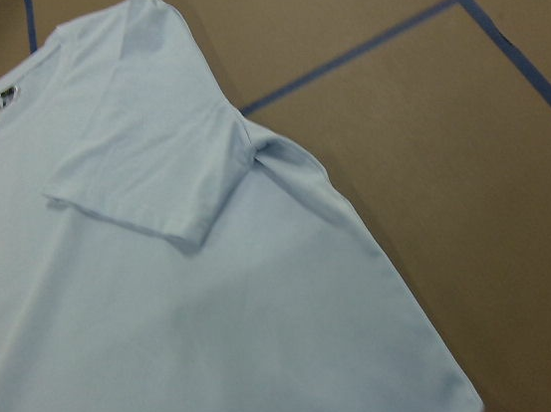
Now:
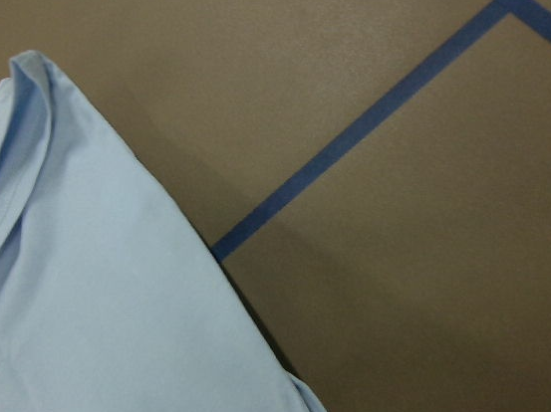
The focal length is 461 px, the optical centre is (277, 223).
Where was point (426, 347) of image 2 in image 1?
[367, 157]
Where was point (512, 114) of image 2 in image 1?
[445, 51]
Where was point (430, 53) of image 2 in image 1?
[412, 15]
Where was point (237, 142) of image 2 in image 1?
[288, 45]
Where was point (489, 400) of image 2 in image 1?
[393, 184]
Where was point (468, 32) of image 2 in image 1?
[435, 9]
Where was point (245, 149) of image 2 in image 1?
[292, 49]
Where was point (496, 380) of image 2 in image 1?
[399, 175]
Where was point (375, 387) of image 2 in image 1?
[333, 175]
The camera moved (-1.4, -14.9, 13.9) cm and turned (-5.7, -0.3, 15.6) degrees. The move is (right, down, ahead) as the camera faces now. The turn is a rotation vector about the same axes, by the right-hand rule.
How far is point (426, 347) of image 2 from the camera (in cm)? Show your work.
Match in image 1: (367, 157)
Lens distortion: small
Corrected for the turn = (367, 157) rotated by (5.7, 0.3, -15.6) degrees = (344, 87)
Disparity in y = 87 − 347 = -260 px
Pixels from centre = 87 − 223 = -136 px
Depth = (focal length × move down − pixels from centre × move ahead) ÷ disparity = (461 × (-14.9) − (-136) × 13.9) ÷ (-260) = (-6868.9 − (-1890.4)) ÷ (-260) = -4978.5 ÷ (-260) = 19.1 cm
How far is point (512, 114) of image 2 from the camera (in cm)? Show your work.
Match in image 1: (445, 51)
Lens distortion: small
Corrected for the turn = (445, 51) rotated by (5.7, 0.3, -15.6) degrees = (394, -45)
Disparity in y = -45 − 114 = -159 px
Pixels from centre = -45 − 223 = -268 px
Depth = (focal length × move down − pixels from centre × move ahead) ÷ disparity = (461 × (-14.9) − (-268) × 13.9) ÷ (-159) = (-6868.9 − (-3725.2)) ÷ (-159) = -3143.7 ÷ (-159) = 19.8 cm
